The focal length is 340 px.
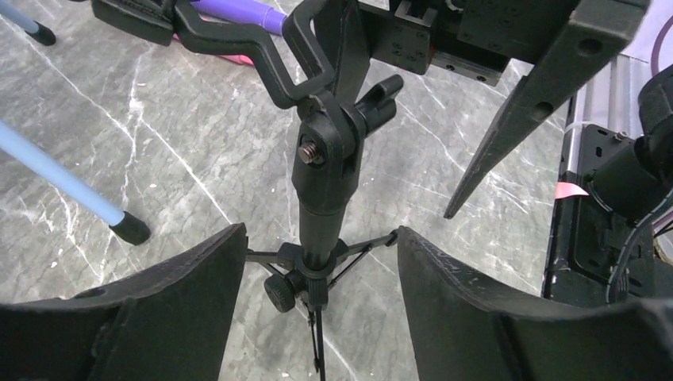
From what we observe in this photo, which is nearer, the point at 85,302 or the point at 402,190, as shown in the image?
the point at 85,302

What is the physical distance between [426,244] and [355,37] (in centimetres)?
12.9

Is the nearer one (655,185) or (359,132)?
(359,132)

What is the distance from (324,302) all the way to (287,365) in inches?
3.09

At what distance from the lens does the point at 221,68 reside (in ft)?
1.317

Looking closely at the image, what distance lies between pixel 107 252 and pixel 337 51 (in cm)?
24.0

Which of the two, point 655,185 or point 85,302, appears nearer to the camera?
point 85,302

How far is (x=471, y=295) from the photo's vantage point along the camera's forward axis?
7.6 centimetres

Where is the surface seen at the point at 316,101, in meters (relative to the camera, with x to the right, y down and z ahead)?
(-0.006, -0.028, 0.104)

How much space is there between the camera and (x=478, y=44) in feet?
0.559

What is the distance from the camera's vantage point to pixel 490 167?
17.9cm

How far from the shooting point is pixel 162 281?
0.084 meters

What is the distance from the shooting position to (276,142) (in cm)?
35.0

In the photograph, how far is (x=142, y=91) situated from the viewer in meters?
0.369

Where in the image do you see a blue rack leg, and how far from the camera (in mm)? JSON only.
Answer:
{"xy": [55, 178], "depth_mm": 224}

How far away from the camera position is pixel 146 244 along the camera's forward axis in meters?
0.280

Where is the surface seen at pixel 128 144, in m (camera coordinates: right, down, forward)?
(-0.201, -0.047, 0.331)

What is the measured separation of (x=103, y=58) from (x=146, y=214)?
0.226 meters
